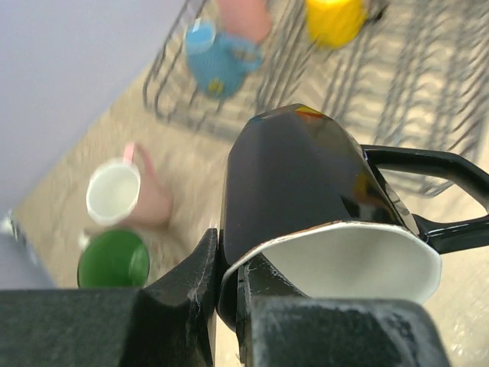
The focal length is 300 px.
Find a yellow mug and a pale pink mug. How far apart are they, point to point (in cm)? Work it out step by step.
Yellow mug: at (335, 21), depth ≈ 44.3 cm
Pale pink mug: at (126, 195), depth ≈ 42.9 cm
Gap across the image ≈ 40.4 cm
Depth gap = 44.3 - 42.9 = 1.4 cm
Distance = sqrt(gap across the image^2 + depth gap^2) = sqrt(40.4^2 + 1.4^2) = 40.4 cm
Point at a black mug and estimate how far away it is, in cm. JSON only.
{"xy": [311, 208], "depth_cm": 10.0}
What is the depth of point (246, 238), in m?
0.103
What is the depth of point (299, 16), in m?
0.530
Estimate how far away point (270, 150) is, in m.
0.132
